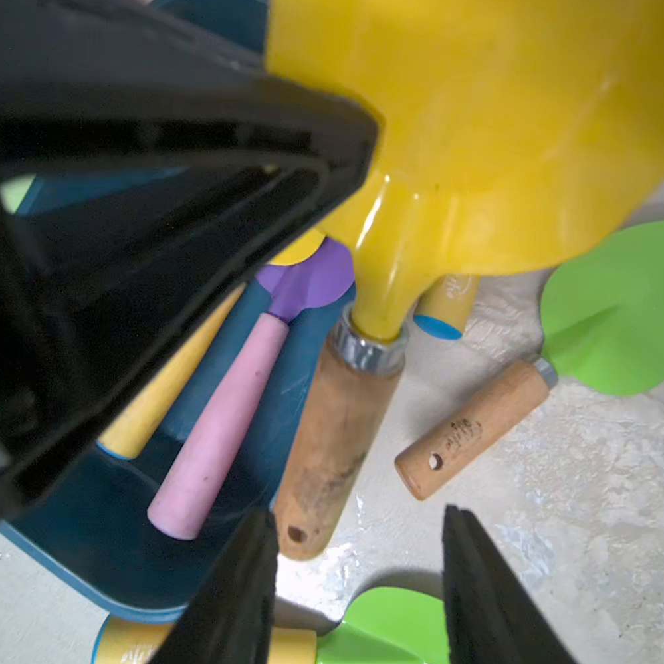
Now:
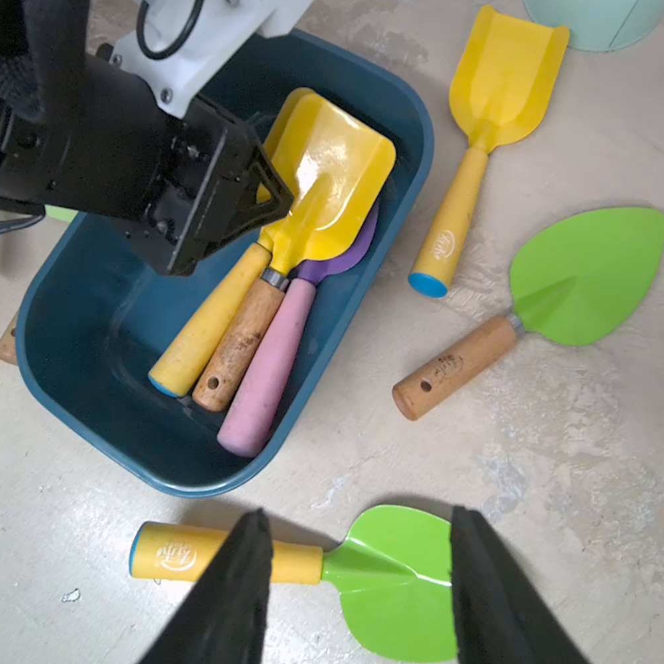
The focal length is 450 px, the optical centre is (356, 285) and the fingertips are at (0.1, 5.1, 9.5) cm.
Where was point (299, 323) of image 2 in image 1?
[261, 372]
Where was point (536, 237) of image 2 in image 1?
[575, 257]
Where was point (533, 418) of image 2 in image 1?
[565, 481]
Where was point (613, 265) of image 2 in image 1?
out of view
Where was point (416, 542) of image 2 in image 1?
[422, 625]
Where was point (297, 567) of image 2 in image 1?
[288, 660]
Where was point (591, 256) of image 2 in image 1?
[645, 282]
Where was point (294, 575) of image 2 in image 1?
out of view
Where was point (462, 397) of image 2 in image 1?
[480, 458]
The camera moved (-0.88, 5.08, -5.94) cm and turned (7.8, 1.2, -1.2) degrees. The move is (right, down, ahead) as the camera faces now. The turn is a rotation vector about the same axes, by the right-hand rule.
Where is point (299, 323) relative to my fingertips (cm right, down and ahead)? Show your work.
In image 1: (261, 372)
Lens distortion: small
Corrected for the turn = (261, 372) rotated by (-7.8, -1.2, 1.2) degrees = (245, 436)
Shift in y = 436 - 323 = 113 px
Pixels from centre = 436 - 285 = 151 px
Depth = (focal length · move down - pixels from centre · move ahead) / shift = (450 · 5.08 - 151 · (-5.94)) / 113 = (2286 - (-896.94)) / 113 = 3182.94 / 113 = 28.2 cm
Right of the camera ≈ -3.6 cm
Down from the camera ≈ 2.2 cm
From the fingertips = (right, down, depth) - fingertips = (-3.6, 2.2, 28.2) - (0.1, 5.1, 9.5) = (-3.7, -2.9, 18.7) cm
Would the fingertips close on that exact spot? no
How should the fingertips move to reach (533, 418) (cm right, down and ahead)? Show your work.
In image 1: (565, 481)
Lens distortion: small
Corrected for the turn = (565, 481) rotated by (-7.8, -1.2, 1.2) degrees = (563, 561)
Shift in y = 561 - 418 = 143 px
Pixels from centre = 561 - 285 = 276 px
Depth = (focal length · move down - pixels from centre · move ahead) / shift = (450 · 5.08 - 276 · (-5.94)) / 143 = (2286 - (-1639.44)) / 143 = 3925.44 / 143 = 27.5 cm
Right of the camera ≈ 10.8 cm
Down from the camera ≈ 7.6 cm
From the fingertips = (right, down, depth) - fingertips = (10.8, 7.6, 27.5) - (0.1, 5.1, 9.5) = (10.7, 2.5, 18.0) cm
Would the fingertips close on that exact spot? no
